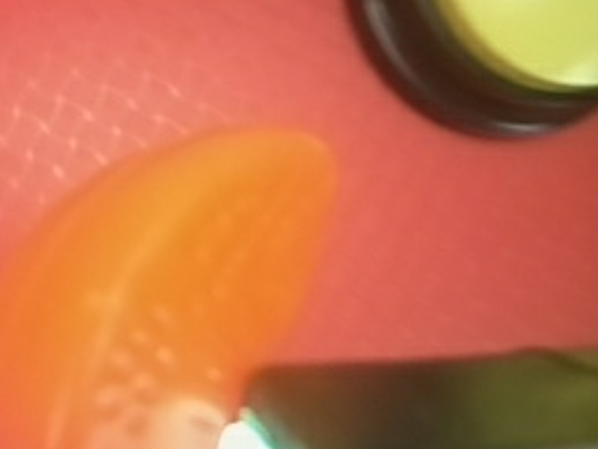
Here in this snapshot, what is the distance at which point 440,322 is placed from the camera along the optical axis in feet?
0.744

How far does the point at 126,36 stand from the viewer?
194 mm

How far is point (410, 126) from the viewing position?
0.223 metres

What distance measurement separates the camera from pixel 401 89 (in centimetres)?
21.9

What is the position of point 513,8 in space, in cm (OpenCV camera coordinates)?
(5.0, -5.0, 19.3)

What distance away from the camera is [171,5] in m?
0.198

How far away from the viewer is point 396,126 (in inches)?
8.71

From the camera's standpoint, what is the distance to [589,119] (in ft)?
0.798

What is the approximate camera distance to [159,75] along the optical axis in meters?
0.197

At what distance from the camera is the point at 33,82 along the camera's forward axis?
18.6cm

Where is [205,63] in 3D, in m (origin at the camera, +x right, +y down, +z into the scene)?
(-0.023, -0.042, 0.202)

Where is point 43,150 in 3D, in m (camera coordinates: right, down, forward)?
(-0.063, -0.019, 0.186)

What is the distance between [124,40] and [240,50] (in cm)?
3.1
